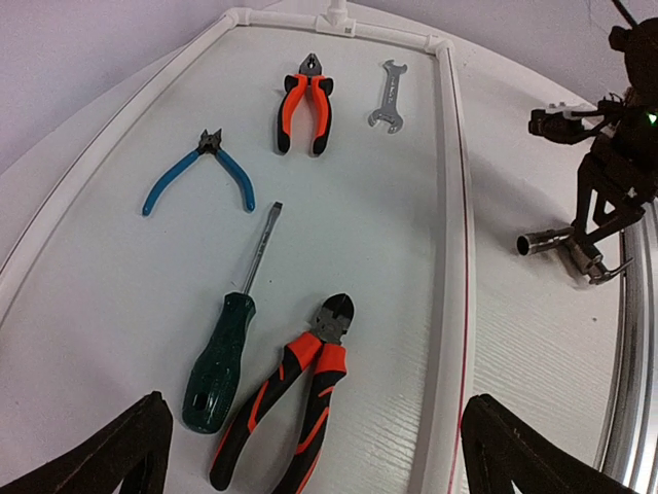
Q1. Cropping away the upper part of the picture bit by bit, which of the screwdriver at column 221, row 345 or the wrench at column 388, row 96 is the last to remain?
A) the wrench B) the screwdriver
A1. B) the screwdriver

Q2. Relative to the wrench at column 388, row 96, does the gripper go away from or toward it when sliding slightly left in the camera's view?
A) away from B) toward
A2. A) away from

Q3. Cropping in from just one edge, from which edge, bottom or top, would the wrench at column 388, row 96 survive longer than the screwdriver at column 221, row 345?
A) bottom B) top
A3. A) bottom

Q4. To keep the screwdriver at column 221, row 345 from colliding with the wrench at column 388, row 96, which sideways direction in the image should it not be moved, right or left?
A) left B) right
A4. B) right

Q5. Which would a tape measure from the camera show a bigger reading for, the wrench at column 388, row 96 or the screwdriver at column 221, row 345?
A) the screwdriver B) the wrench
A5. B) the wrench

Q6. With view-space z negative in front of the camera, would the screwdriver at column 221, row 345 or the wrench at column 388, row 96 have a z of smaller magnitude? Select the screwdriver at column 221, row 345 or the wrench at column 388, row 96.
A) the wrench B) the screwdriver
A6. B) the screwdriver

